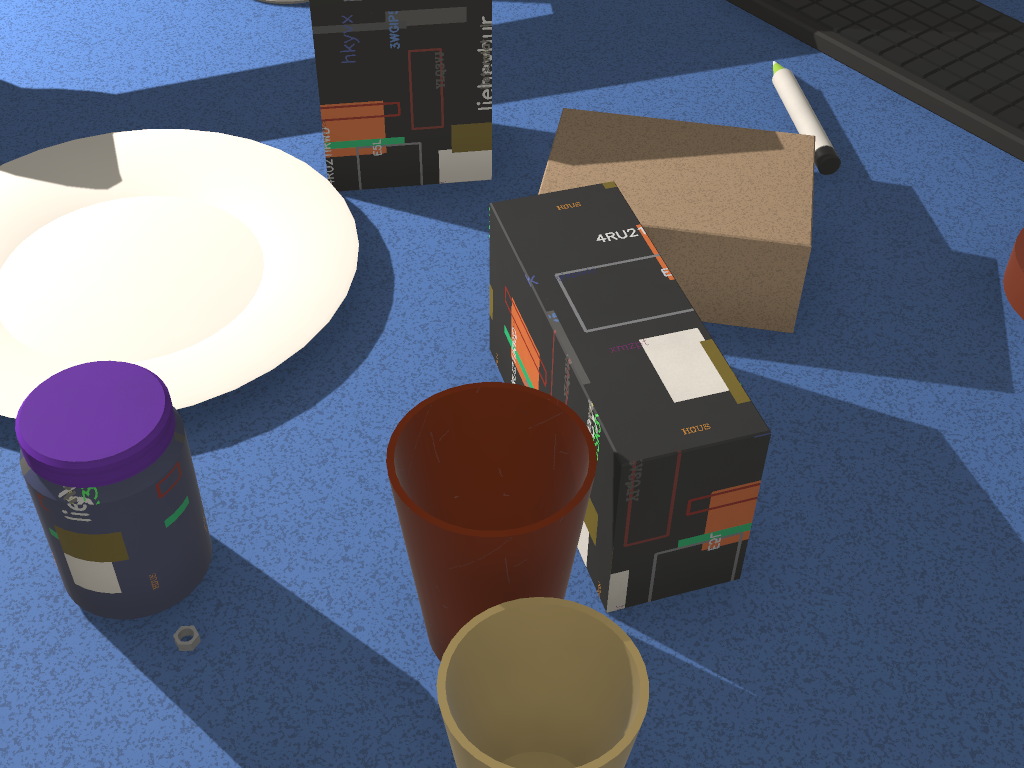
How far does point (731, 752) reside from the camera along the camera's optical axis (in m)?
0.535

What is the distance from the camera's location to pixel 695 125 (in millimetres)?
754

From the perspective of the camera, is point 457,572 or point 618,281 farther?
point 618,281

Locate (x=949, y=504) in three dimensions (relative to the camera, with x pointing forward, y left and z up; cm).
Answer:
(63.2, -21.0, -5.8)

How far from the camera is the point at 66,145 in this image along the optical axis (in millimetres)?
812

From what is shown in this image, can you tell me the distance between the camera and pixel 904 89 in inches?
34.94

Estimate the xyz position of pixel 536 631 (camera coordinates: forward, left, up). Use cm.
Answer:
(48.8, -0.9, -9.2)

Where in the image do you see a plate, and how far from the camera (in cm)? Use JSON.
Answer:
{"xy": [166, 260], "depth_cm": 75.2}

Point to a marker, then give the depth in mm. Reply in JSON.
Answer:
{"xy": [805, 118], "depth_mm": 848}

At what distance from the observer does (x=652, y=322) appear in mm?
576

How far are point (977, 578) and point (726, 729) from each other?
0.147 metres

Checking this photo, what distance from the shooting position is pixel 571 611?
47.9cm

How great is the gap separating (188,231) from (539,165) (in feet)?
0.725

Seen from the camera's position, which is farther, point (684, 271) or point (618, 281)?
point (684, 271)

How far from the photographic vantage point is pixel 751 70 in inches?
36.05

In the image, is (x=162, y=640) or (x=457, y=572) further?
(x=162, y=640)

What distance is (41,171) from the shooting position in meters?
0.797

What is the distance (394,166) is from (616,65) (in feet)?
0.680

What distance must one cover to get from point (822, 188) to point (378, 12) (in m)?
0.293
